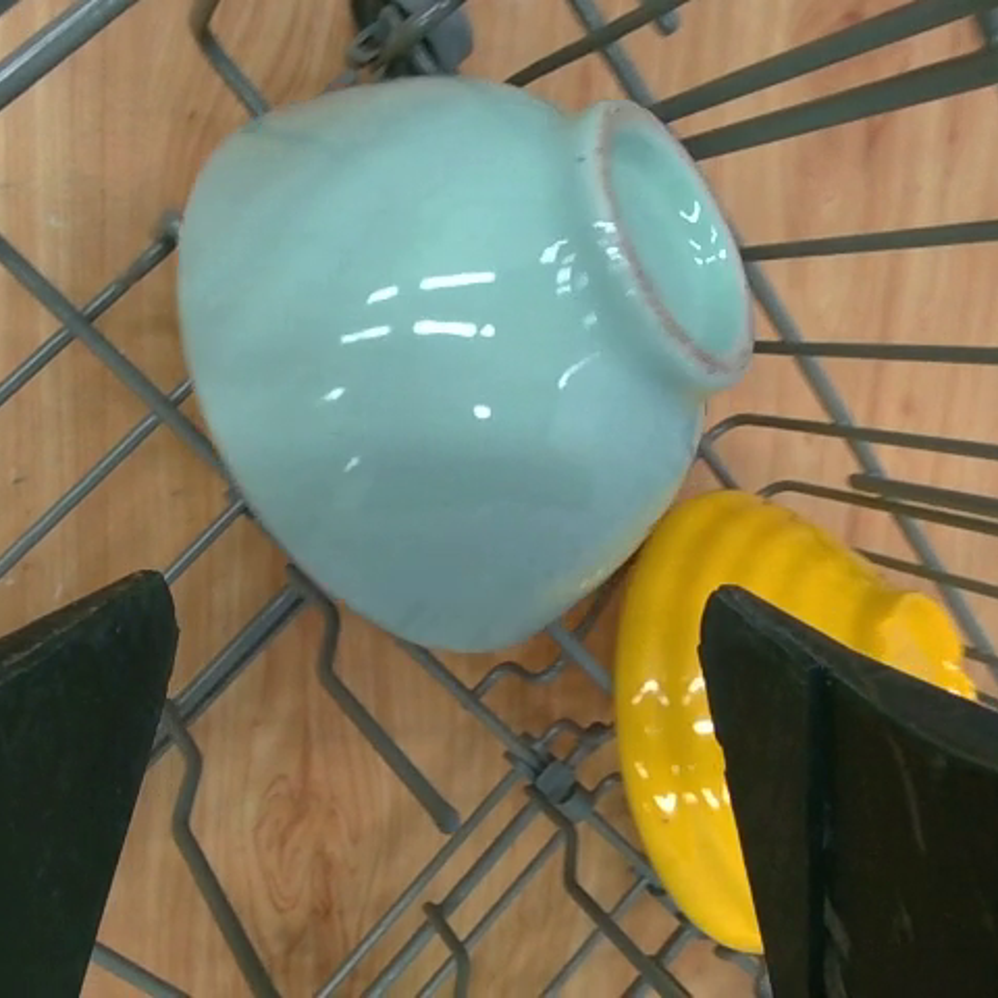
| the pale teal bowl seen at [462, 292] span across | 4 in |
| depth order the yellow bowl seen at [726, 541] vs the pale teal bowl seen at [462, 292] - farther | the yellow bowl |
